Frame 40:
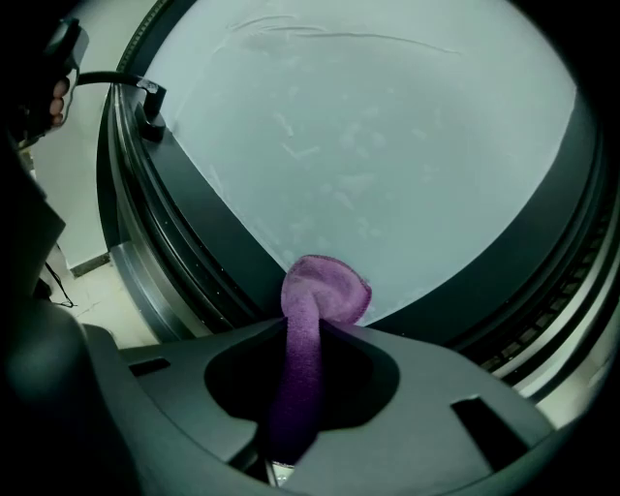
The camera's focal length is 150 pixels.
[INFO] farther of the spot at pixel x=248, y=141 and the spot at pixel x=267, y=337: The spot at pixel x=248, y=141.
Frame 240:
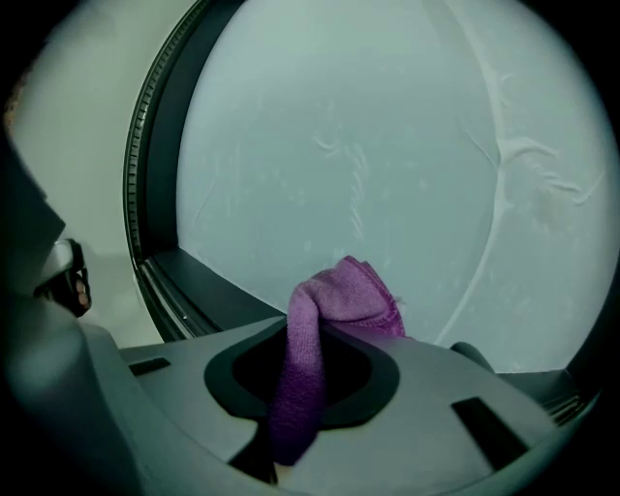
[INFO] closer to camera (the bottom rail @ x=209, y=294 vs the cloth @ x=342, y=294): The cloth.
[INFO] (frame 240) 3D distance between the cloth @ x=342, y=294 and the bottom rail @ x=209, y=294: 0.139 metres.
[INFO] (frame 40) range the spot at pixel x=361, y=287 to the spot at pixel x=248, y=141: 0.170 metres.
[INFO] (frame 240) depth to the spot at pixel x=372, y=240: 0.093 metres.
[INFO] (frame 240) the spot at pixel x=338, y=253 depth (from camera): 0.105 metres.
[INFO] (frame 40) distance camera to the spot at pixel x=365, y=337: 0.069 metres.
